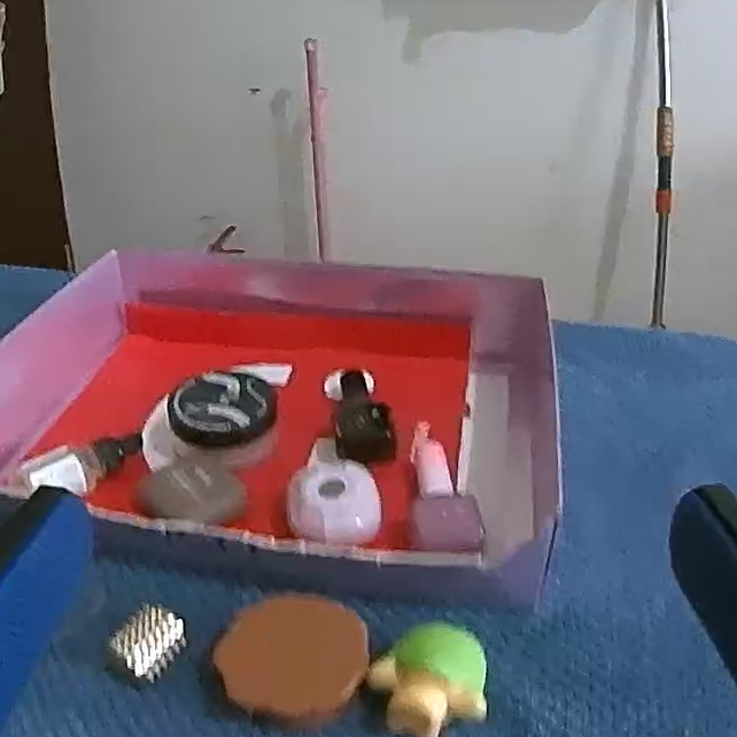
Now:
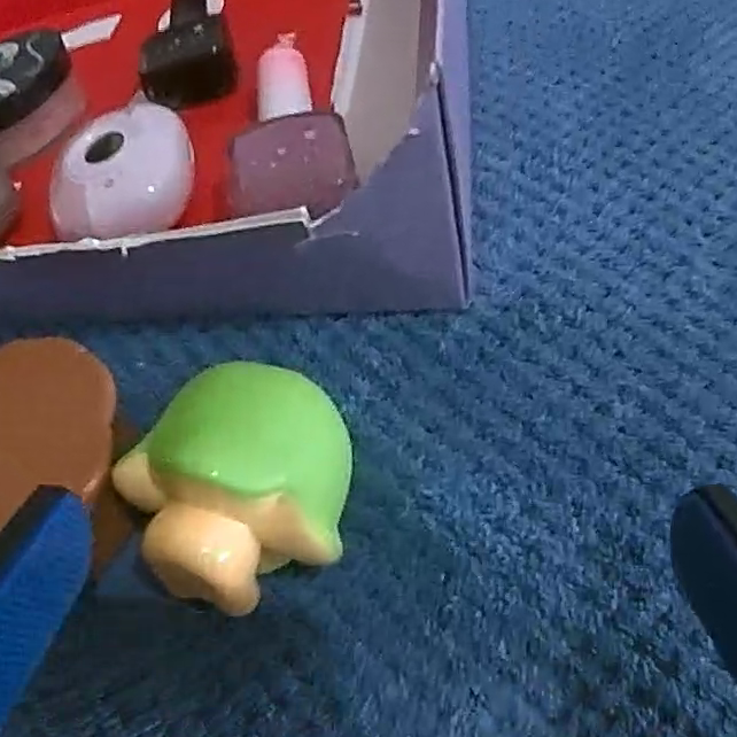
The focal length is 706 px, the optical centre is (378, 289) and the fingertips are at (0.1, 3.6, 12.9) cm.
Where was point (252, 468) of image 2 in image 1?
[455, 671]
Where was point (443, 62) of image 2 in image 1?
[560, 501]
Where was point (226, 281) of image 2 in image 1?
[420, 584]
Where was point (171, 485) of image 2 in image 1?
[407, 678]
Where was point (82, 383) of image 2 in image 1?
[347, 626]
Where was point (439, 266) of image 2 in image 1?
[527, 593]
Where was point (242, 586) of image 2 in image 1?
[438, 725]
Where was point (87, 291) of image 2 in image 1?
[331, 574]
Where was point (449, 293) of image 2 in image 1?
[529, 605]
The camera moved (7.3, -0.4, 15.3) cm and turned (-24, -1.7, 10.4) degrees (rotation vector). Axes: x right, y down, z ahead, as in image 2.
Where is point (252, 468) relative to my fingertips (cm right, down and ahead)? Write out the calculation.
Same point in image 1: (455, 671)
Lens distortion: too large to triangulate
Depth by eye ≈ 11.7 cm
Right of the camera ≈ -2.2 cm
Down from the camera ≈ 3.1 cm
From the fingertips = (right, down, depth) − fingertips = (-2.2, 3.1, 11.7) − (0.1, 3.6, 12.9) = (-2.3, -0.5, -1.2) cm
Would closing now pinch that exact spot? maybe
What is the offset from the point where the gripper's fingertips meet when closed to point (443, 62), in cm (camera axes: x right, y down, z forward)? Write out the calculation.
Same point in image 1: (560, 501)
Lens distortion: too large to triangulate
Depth by eye ≈ 12.4 cm
Right of the camera ≈ 1.2 cm
Down from the camera ≈ -4.2 cm
From the fingertips = (right, down, depth) − fingertips = (1.2, -4.2, 12.4) − (0.1, 3.6, 12.9) = (1.1, -7.8, -0.5) cm
Would closing now pinch that exact spot? no
